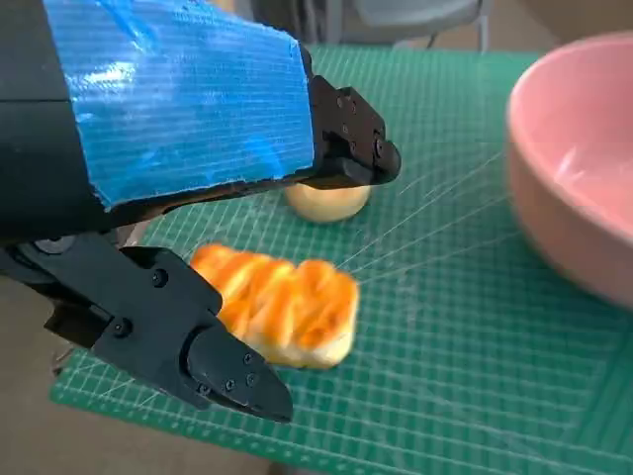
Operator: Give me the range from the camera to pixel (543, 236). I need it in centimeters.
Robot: ~21 cm
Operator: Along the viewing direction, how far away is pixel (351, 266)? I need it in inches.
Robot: ~11 in
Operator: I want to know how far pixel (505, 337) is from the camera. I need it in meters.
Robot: ~0.24 m
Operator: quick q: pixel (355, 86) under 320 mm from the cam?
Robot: nope
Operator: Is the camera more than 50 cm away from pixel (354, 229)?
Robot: nope
